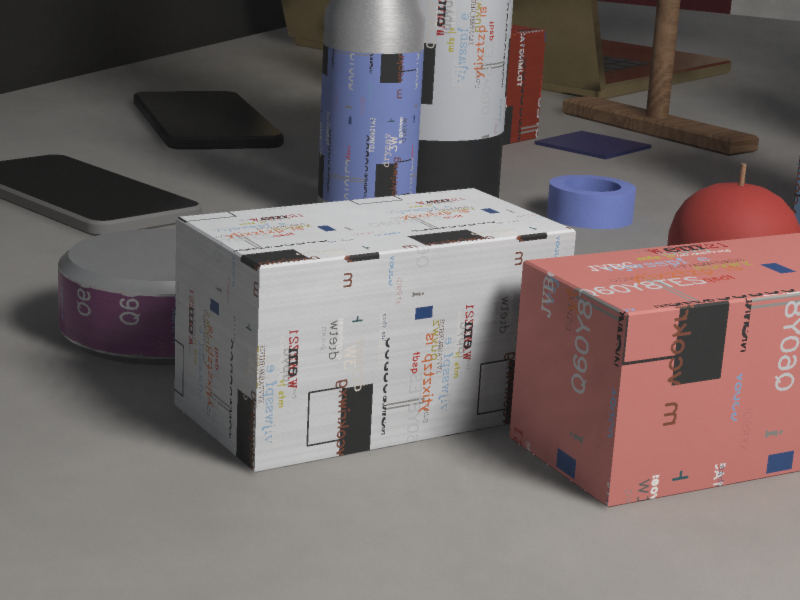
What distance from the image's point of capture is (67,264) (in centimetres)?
63.5

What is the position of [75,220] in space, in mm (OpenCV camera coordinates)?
(-166, -41, 805)

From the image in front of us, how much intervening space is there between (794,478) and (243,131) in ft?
1.819

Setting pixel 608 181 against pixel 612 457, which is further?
pixel 608 181

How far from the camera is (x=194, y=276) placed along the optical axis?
555 mm

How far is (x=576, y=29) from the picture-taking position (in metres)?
1.218

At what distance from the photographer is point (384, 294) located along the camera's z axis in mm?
538

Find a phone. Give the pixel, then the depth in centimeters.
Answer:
[206, 120], 104.8 centimeters

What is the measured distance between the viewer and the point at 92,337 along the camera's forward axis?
62.5 cm

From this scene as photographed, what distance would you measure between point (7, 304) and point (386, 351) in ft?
0.723

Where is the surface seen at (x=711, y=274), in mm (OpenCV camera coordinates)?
(108, -9, 546)

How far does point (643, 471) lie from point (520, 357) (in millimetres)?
65

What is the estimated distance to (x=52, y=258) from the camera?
0.757 m

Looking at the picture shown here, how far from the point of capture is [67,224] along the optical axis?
811mm

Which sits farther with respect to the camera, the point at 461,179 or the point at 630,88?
the point at 630,88

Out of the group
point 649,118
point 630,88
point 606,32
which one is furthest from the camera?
point 606,32

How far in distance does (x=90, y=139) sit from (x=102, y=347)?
16.37 inches

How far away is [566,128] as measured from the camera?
3.699ft
